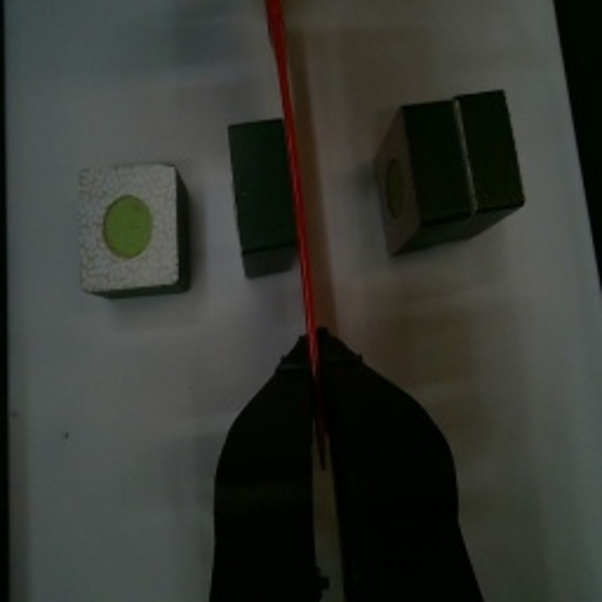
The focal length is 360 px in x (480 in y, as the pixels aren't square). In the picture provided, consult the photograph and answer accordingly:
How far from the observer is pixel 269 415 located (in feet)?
0.296

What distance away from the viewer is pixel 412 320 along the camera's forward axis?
15.8cm

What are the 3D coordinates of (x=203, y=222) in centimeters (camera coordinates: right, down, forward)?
(-4.1, -2.7, 15.3)

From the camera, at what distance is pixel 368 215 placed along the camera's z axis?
15.9cm

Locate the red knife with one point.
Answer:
(297, 191)

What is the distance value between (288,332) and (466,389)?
0.081 meters

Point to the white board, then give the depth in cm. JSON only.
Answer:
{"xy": [142, 400], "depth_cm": 14.7}

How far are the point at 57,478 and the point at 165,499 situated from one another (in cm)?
4.5

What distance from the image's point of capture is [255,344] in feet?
0.493

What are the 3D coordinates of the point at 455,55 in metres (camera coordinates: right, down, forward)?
(0.070, -0.086, 0.164)

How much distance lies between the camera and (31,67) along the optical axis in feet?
0.503

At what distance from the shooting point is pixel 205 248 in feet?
0.500

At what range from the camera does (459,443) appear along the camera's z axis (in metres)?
0.157

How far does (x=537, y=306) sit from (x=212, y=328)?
0.144 metres

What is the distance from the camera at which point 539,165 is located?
16.6 centimetres

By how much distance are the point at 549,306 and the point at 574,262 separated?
20mm
